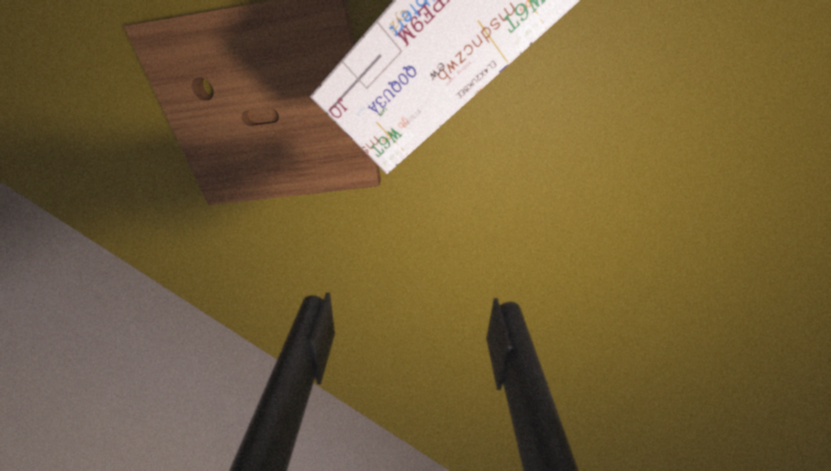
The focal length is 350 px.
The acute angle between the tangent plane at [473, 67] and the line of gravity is 90°.
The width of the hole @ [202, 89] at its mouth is 21 mm.
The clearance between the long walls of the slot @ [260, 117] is 15 mm.
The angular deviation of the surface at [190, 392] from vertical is 0°.
